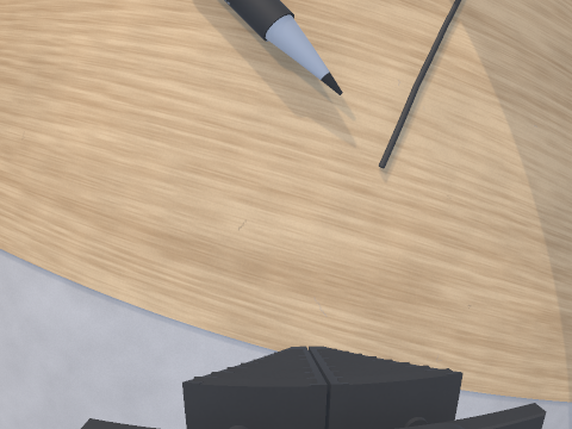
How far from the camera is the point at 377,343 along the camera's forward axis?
0.172 m

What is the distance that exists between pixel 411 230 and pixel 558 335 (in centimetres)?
11.6

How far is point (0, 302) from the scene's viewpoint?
6.75 inches

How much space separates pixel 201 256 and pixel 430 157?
11.6 cm

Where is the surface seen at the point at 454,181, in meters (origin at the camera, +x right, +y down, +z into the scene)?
(0.081, -0.016, 0.170)

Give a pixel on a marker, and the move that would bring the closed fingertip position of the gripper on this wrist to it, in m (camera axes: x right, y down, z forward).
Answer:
(283, 35), offset (-0.008, -0.127, 0.032)

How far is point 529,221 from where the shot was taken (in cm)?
17.1

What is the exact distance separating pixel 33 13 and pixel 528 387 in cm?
36.0

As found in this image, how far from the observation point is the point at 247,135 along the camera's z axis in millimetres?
169

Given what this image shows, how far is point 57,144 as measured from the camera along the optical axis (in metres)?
0.168

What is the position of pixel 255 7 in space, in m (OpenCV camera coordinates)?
(-0.013, -0.091, 0.150)

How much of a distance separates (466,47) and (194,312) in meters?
0.190

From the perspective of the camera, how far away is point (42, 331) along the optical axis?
172 millimetres

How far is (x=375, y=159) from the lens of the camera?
0.170 metres

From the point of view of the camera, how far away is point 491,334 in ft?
0.565
